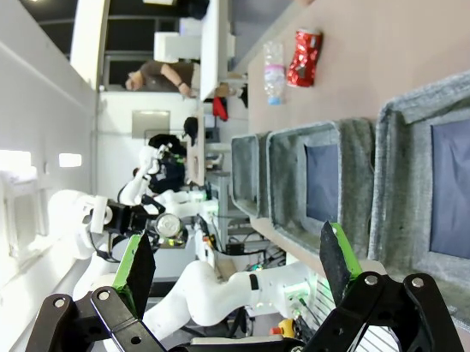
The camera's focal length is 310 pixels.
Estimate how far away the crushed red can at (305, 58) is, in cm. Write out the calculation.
Actual size ≈ 5.1 cm
Edges: (293, 56), (317, 61)
Size in the image = sqrt((317 - 293)^2 + (61 - 56)^2) = 25 px
Distance from the camera = focal length * actual size / size in the image = 310 * 5.1 / 25 = 63.2 cm
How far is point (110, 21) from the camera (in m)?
5.330
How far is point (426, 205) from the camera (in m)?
0.335
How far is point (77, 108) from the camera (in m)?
4.613
